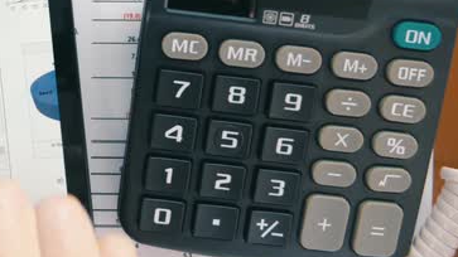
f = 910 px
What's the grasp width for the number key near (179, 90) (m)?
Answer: 0.019m.
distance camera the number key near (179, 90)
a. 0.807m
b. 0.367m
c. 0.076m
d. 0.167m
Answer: b.
